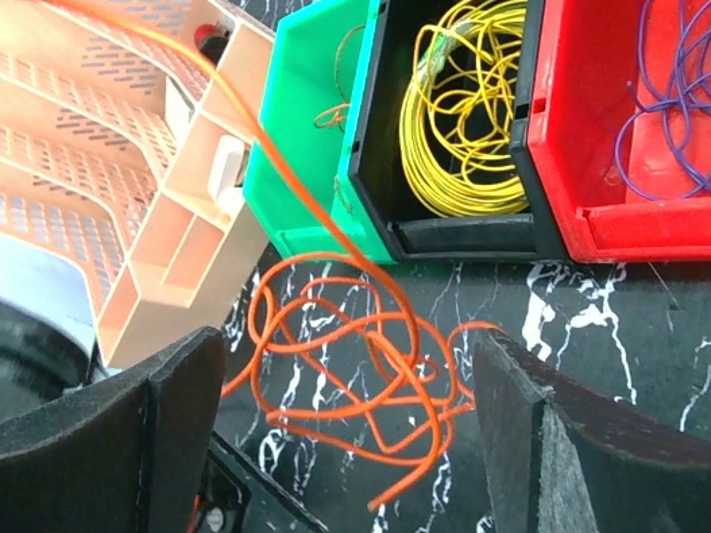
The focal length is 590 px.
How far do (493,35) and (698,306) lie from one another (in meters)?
0.19

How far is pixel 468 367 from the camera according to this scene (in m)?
0.34

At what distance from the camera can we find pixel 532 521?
94 mm

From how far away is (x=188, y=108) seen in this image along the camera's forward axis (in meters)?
0.63

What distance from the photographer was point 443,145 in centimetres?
33.7

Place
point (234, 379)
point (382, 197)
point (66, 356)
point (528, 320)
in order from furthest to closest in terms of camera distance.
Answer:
1. point (234, 379)
2. point (382, 197)
3. point (528, 320)
4. point (66, 356)

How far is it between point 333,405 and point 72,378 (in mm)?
331

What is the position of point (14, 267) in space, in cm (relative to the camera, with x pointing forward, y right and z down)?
(73.3, -42.2, 0.2)

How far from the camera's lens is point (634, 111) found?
0.966ft

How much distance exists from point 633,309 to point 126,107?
0.61m

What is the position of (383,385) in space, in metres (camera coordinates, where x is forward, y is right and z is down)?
(0.392, 0.019, 0.080)

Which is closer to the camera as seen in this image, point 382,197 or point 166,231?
point 382,197

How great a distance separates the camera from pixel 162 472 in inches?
4.17

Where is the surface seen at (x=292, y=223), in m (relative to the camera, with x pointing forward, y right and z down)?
(0.446, -0.048, -0.033)

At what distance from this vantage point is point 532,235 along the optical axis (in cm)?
28.3

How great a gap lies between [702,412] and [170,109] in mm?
631

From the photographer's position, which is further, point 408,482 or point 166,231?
point 166,231

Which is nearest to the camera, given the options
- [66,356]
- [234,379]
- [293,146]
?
[66,356]

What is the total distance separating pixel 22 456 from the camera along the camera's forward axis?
6.7 cm

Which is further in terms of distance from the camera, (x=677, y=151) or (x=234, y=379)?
(x=234, y=379)

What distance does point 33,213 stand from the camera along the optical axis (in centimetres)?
69.8

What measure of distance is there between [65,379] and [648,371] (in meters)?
0.25

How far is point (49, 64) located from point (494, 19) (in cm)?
53.1
